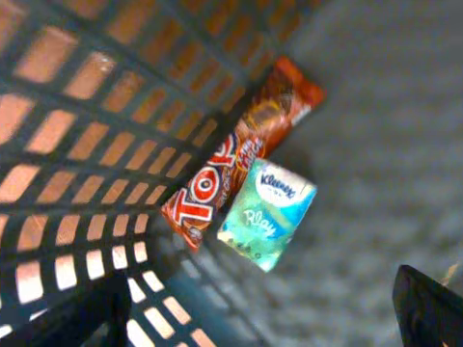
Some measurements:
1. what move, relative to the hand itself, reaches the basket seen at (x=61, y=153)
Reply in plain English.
I'd say 113 millimeters left, 6 millimeters up and 90 millimeters forward.
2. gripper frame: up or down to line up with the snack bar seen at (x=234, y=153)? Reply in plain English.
For pointing at the snack bar seen at (x=234, y=153), the required vertical shift in the gripper frame is down.
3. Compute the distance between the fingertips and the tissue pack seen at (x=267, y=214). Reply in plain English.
I'd put it at 142 millimeters.
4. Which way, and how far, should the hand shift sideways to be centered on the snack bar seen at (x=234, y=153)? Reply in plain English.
Roughly 24 millimeters left for the snack bar seen at (x=234, y=153).
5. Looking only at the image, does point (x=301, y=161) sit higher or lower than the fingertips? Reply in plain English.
Point (x=301, y=161) is higher in the image.
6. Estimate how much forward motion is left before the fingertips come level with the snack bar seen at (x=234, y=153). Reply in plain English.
166 millimeters more.
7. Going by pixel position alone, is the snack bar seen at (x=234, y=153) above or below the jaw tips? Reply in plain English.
In the image, the snack bar seen at (x=234, y=153) is above the jaw tips.
